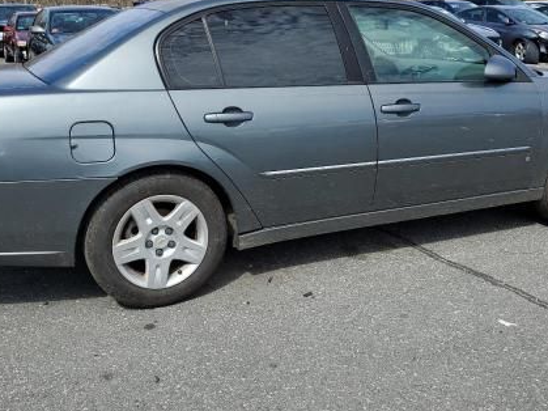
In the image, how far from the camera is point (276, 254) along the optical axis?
4.05m

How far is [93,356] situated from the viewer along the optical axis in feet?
9.48

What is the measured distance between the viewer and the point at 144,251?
3237mm

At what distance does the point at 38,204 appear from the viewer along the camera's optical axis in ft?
9.91

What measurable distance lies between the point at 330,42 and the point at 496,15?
15.8 metres

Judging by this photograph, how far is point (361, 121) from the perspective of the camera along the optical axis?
3.53 metres

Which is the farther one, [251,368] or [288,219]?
[288,219]

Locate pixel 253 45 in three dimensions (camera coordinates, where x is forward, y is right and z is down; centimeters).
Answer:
(339, -12, -89)

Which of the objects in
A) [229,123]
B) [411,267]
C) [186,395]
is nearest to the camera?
[186,395]

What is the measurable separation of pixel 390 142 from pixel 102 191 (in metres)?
1.65

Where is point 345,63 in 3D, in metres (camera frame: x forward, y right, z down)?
(3.58, 0.42, -0.83)

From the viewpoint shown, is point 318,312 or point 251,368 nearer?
point 251,368

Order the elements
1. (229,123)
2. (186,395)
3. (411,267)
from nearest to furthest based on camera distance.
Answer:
(186,395) → (229,123) → (411,267)

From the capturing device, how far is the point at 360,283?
3.62 m

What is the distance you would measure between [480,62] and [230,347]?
2.47m

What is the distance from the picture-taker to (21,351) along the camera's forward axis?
9.61 feet

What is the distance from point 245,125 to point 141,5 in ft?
3.93

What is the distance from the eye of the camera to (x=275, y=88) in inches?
133

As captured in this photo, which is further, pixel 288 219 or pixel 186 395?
pixel 288 219

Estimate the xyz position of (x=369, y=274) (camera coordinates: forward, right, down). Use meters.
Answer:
(3.74, 0.57, 0.41)

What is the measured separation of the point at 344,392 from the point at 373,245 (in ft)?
5.58

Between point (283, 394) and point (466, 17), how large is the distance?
58.9ft

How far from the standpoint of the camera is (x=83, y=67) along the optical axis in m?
3.13
